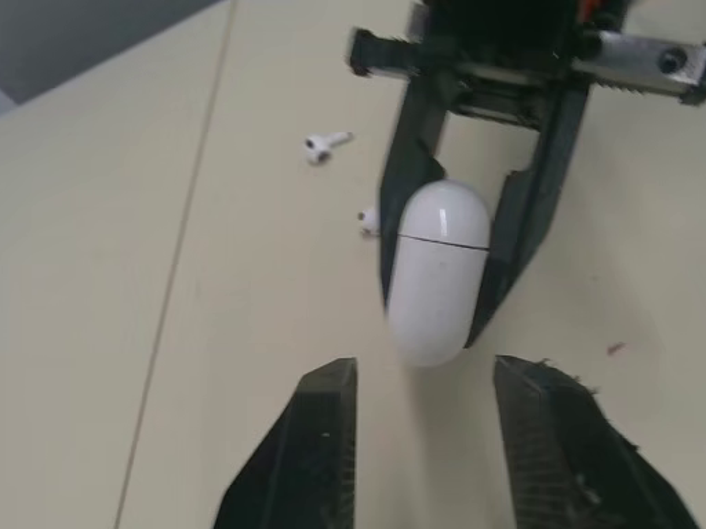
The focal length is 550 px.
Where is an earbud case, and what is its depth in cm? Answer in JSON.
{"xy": [435, 269], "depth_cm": 12.7}
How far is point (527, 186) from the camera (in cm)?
14.1
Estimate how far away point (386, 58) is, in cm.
15.0
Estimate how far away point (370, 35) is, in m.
0.15
